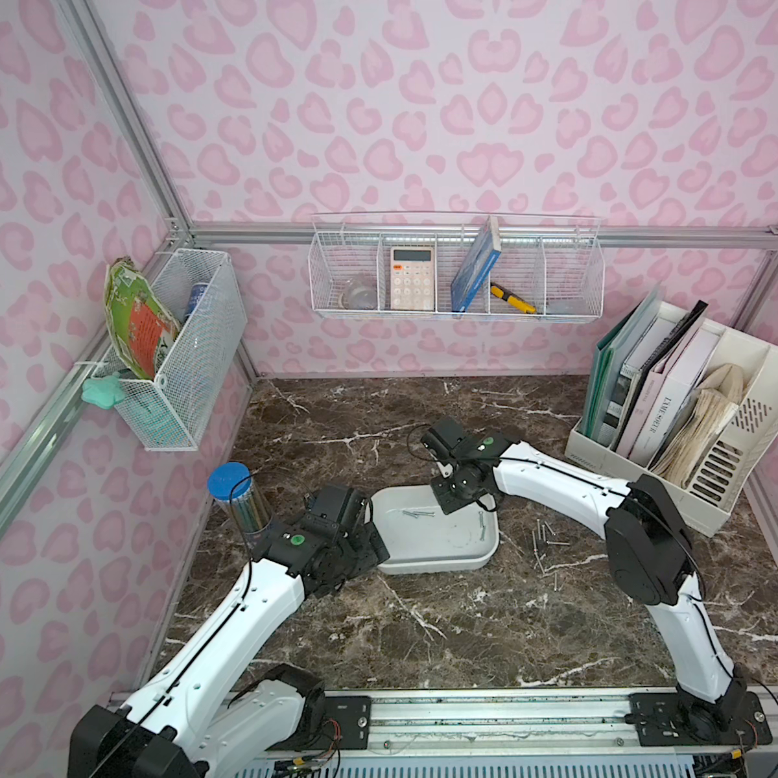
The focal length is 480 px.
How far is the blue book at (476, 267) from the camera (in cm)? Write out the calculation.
Edges: (453, 314), (500, 220)
Real size: about 19.8 cm
Size in the image = sqrt((500 - 453)^2 + (314 - 220)^2) = 105 px
Depth = focal length * real size / size in the image = 480 * 19.8 / 105 = 90.5 cm
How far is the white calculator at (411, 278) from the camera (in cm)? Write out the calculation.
Edges: (411, 245), (411, 310)
Real size: about 13.1 cm
Size in the image = 310 - 245 = 65 px
Depth = focal length * real size / size in the image = 480 * 13.1 / 65 = 96.7 cm
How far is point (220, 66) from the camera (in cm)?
77.0
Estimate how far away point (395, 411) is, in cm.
116.3
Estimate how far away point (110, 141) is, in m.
0.788
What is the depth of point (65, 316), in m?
0.699
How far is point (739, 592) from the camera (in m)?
0.878
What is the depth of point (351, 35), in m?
0.747
